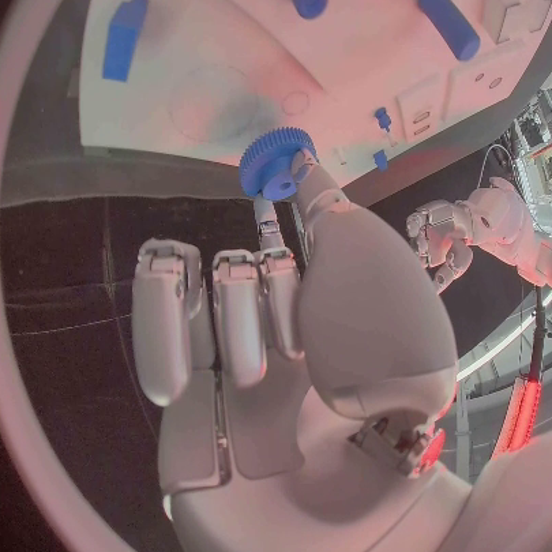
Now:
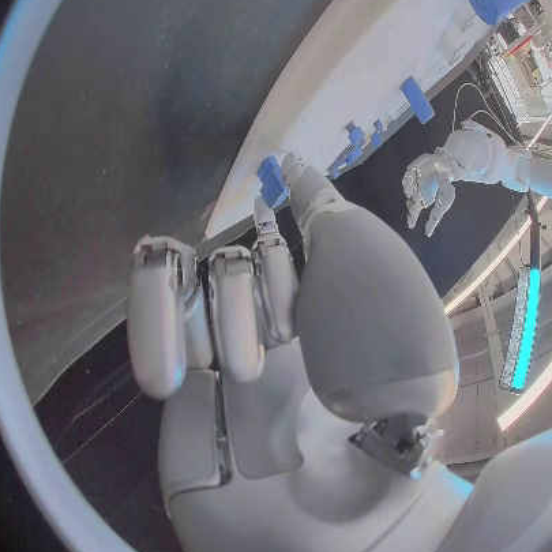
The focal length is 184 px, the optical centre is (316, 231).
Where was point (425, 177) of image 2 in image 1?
[437, 227]
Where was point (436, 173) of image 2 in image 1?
[451, 227]
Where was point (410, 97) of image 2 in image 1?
[441, 9]
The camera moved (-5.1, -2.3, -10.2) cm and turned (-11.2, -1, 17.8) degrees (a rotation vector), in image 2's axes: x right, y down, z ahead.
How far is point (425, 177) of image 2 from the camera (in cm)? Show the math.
Match in image 1: (437, 227)
Lens distortion: too large to triangulate
Depth ≈ 34.1 cm
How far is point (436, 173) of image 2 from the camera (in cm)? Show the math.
Match in image 1: (451, 227)
Lens distortion: too large to triangulate
Depth ≈ 33.4 cm
